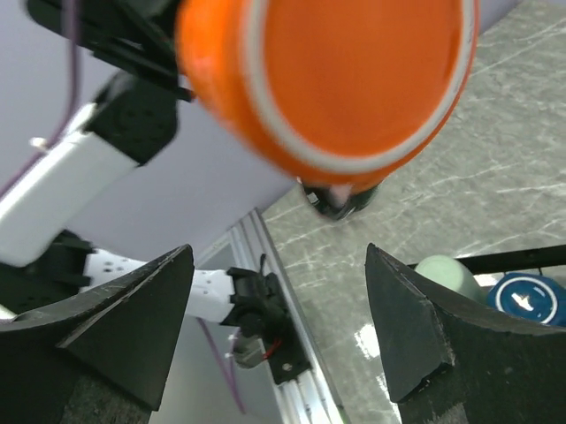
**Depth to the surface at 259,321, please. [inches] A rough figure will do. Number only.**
21

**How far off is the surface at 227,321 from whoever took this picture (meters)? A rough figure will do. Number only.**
0.52

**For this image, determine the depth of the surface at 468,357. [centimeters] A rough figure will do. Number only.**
6

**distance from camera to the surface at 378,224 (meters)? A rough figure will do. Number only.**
0.61

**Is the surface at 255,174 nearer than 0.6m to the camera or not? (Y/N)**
N

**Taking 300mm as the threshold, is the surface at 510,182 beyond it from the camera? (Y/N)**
Y

